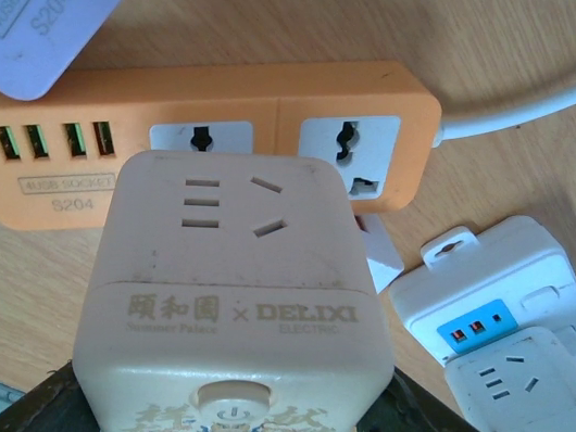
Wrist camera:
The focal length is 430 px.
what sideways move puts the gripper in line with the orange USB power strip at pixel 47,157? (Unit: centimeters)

left 6.2 centimeters

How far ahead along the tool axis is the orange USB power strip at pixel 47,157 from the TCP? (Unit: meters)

0.066 meters

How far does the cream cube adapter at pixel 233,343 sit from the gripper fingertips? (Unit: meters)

0.030 meters

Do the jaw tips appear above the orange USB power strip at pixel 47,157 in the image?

no

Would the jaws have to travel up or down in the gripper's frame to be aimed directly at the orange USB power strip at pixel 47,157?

up

